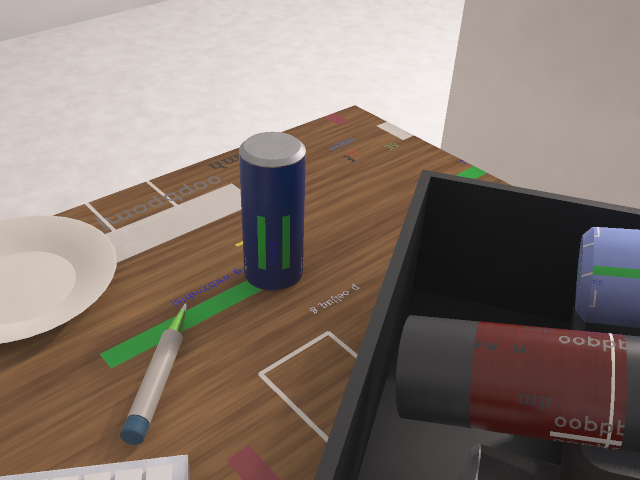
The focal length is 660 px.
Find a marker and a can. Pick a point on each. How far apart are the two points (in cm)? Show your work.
Marker: pixel (153, 382), depth ≈ 47.3 cm
Can: pixel (272, 209), depth ≈ 52.3 cm
Gap across the image ≈ 15.2 cm
Depth gap = 52.3 − 47.3 = 5.0 cm
Straight-line distance = √(gap across the image² + depth gap²) = √(15.2² + 5.0²) = 16.0 cm
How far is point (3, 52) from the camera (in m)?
2.571
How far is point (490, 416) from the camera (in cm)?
34.7
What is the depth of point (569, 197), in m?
0.498
